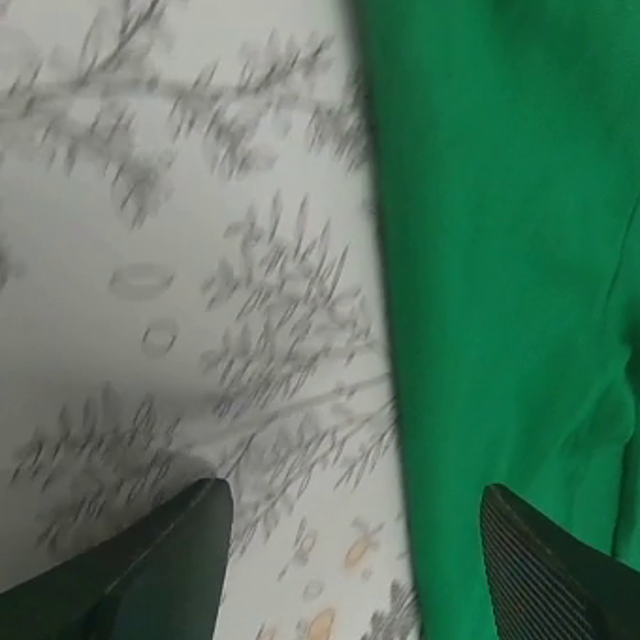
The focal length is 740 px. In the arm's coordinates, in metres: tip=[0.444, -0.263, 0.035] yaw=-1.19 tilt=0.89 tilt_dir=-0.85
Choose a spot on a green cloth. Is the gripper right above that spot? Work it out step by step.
Green cloth: pixel (576, 102)
Going straight down, the gripper lands at: (270, 453)
Offset right in the image ~ 0.083 m
Offset up in the image ~ 0.062 m
Image right, in the arm's axes = (cos(yaw), sin(yaw)) = (cos(-1.19), sin(-1.19)) = (0.372, -0.928)
Image up, in the arm's axes = (-sin(yaw), cos(yaw)) = (0.928, 0.372)
Move = offset right * image right + offset up * image up = 0.083 * (0.372, -0.928) + 0.062 * (0.928, 0.372) = (0.088, -0.054) m
Goal = tip + move = (0.444, -0.263) + (0.088, -0.054) = (0.532, -0.317) m
Distance to move = sqrt(0.088**2 + (-0.054)**2) = 0.103 m
Lined up (within 0.02 m)? 0.103 >= 0.02, so no
